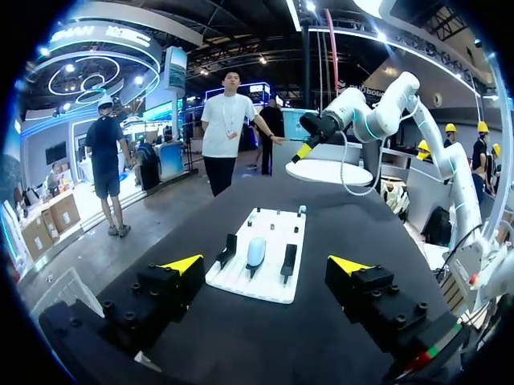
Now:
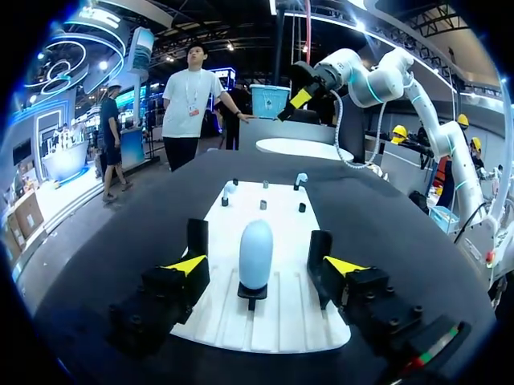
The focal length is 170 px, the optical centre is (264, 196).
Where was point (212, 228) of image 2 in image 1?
[239, 239]
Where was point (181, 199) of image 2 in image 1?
[222, 219]
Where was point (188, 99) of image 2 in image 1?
[225, 123]
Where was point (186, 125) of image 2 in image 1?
[225, 147]
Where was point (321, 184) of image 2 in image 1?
[322, 211]
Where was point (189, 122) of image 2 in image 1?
[227, 144]
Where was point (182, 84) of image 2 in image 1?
[219, 108]
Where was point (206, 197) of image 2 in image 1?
[237, 219]
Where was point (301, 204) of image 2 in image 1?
[295, 228]
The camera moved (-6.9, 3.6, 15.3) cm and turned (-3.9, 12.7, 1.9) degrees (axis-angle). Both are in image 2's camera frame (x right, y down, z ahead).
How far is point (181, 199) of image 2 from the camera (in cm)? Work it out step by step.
In image 1: (222, 219)
Lens distortion: too large to triangulate
Depth ≈ 27.7 cm
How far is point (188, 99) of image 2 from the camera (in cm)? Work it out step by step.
In image 1: (225, 123)
Lens distortion: too large to triangulate
Depth ≈ 108.1 cm
